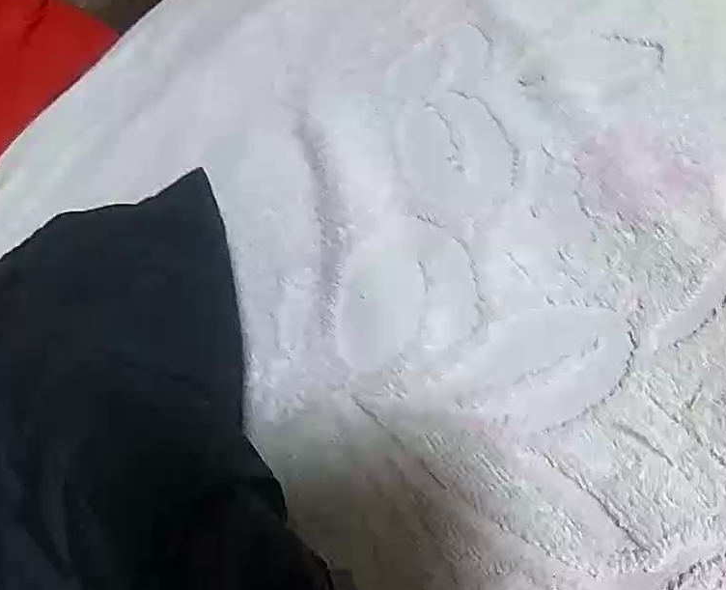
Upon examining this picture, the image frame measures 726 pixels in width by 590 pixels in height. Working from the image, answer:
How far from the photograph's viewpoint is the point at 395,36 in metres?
0.26

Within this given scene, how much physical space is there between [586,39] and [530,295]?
0.12m

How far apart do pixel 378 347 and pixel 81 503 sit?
0.09m

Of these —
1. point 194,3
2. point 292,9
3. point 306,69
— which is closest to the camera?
point 306,69

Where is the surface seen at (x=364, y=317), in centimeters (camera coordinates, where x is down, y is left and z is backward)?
(0.7, 0.0, -17.6)

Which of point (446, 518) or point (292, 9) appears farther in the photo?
point (292, 9)

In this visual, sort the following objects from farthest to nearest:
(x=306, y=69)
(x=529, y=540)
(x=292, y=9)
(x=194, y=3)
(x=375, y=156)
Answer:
(x=194, y=3), (x=292, y=9), (x=306, y=69), (x=375, y=156), (x=529, y=540)

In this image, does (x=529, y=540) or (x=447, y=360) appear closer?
(x=529, y=540)

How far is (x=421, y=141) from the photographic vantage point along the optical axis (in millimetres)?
207

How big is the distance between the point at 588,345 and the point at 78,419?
133 mm

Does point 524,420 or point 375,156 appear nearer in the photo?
point 524,420

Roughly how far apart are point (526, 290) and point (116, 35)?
0.59 metres

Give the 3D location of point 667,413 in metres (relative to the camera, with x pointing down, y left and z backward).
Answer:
(0.023, -0.071, -0.123)

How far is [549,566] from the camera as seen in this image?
0.379 ft

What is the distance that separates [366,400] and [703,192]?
0.12 meters

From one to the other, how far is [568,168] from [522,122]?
0.03 meters

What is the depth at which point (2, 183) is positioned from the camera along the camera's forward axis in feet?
1.42

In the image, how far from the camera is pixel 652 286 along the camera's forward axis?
0.14m

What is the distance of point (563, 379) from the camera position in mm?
139

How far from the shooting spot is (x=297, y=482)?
0.16 m

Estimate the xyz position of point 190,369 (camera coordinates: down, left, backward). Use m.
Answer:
(0.021, 0.050, -0.169)

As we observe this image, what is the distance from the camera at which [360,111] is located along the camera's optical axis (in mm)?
233

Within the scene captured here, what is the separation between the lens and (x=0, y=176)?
0.45m
